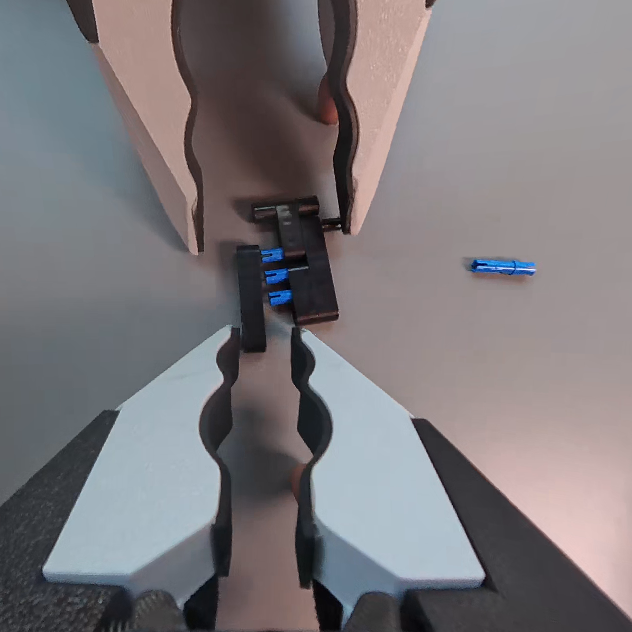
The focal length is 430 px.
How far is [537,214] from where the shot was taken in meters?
0.193

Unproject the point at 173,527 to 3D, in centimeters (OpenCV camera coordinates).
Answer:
(-2.4, 3.5, 6.3)

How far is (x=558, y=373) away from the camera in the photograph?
18.1 cm

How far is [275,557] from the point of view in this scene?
0.141 m

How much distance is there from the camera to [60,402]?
13.5cm

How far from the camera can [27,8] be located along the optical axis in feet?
0.527

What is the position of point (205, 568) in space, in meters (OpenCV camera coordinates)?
(-0.019, 0.043, 0.065)

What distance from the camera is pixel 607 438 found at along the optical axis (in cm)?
18.0

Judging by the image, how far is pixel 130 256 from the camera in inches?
5.96

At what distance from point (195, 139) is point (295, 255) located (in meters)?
0.058

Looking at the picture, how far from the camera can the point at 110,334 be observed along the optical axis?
0.473ft

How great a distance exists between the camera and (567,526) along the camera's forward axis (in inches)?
6.64

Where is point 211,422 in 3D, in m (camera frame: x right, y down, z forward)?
(-0.025, 0.025, 0.094)
